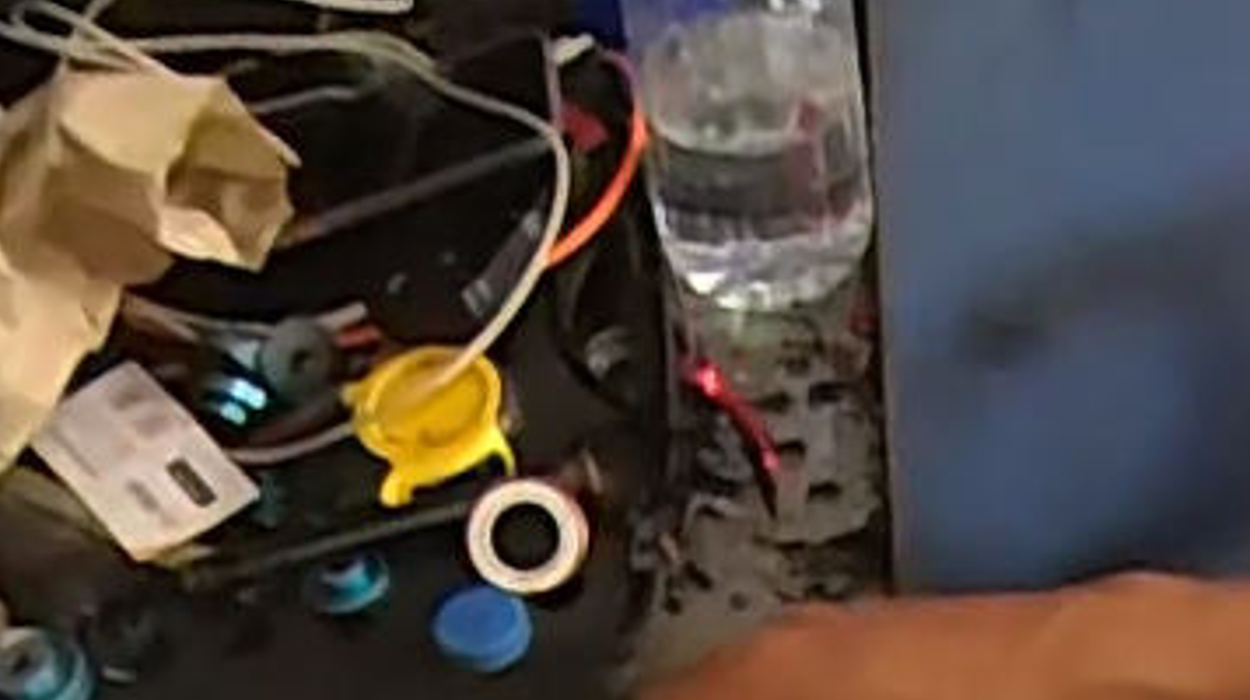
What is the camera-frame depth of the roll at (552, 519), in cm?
68.4
